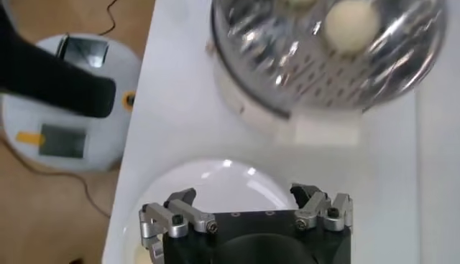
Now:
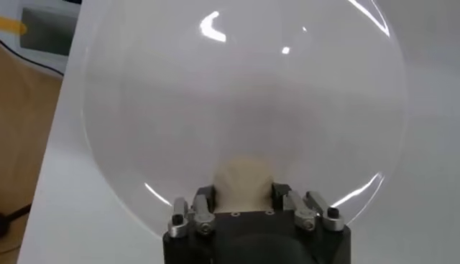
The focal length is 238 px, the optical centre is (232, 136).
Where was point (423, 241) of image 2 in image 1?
out of view
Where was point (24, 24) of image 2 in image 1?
[43, 136]
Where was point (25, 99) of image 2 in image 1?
[34, 185]
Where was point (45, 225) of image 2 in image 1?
out of view
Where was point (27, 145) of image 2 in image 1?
[35, 227]
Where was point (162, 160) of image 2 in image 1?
out of view
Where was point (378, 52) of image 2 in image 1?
hidden
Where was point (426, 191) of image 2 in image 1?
out of view
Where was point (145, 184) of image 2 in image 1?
out of view
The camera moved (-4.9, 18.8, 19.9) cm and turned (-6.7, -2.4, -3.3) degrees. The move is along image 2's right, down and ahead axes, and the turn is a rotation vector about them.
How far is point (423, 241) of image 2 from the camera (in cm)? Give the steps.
Same point in image 1: out of view, so can't triangulate
Estimated depth ≈ 25.9 cm
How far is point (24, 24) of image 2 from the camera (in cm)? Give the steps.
Same point in image 1: (43, 136)
Lens distortion: small
Without the rotation = (43, 136) rotated by (6.7, 2.4, 3.3) degrees = (58, 98)
Shift in y = 98 - 24 = 74 px
Pixels from centre = 98 - 136 = -38 px
Depth = (focal length * move down - pixels from centre * move ahead) / shift = (238 * 18.8 - (-38) * 19.9) / 74 = (4474.4 - (-756.2)) / 74 = 5230.6 / 74 = 70.7 cm
